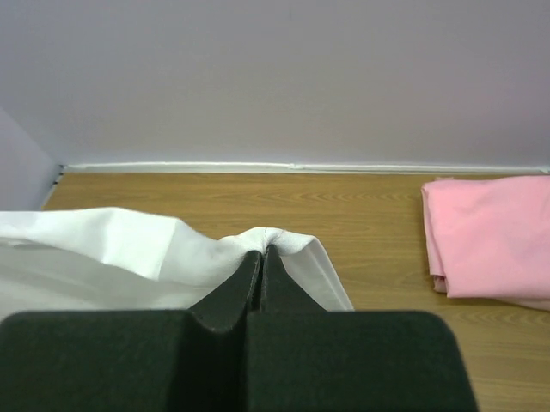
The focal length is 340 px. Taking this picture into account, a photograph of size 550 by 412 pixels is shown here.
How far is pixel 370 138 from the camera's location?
2.224 ft

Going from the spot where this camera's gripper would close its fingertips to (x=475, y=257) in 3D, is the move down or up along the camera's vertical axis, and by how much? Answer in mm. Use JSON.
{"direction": "down", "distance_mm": 58}

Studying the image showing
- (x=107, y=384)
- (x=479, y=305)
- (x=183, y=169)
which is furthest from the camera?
(x=183, y=169)

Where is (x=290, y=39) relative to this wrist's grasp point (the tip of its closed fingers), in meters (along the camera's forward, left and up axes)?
(0.382, -0.026, 0.286)

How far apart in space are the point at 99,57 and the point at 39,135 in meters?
0.334

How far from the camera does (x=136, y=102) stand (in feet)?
2.222

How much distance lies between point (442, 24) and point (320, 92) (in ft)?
0.691

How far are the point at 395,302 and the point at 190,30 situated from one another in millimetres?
555

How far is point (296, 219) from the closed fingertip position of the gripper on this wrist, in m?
0.528

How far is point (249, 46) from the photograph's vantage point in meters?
0.549

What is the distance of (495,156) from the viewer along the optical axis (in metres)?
0.676

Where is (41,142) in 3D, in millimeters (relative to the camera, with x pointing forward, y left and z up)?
(820, 579, 162)

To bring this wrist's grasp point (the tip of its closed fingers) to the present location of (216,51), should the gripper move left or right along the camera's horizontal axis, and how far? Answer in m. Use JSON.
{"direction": "left", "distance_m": 0.097}

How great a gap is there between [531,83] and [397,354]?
680mm

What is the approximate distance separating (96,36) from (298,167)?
1.473 ft

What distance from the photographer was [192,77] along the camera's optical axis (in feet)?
2.006

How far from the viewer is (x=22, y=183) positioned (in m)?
0.791

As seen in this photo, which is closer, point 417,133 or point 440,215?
point 440,215

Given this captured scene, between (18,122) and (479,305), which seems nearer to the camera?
(479,305)

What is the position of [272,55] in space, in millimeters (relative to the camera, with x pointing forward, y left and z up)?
(555, 7, 252)

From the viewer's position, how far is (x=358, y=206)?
67.4cm

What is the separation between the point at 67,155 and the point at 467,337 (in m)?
0.953

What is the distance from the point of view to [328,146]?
71.0 centimetres

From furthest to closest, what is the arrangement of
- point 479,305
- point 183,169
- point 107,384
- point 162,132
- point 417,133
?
point 183,169
point 162,132
point 417,133
point 479,305
point 107,384

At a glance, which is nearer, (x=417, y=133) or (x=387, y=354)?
(x=387, y=354)

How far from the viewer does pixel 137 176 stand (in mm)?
804

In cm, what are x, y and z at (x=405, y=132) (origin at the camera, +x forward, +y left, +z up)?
(65.5, -24.9, 14.7)
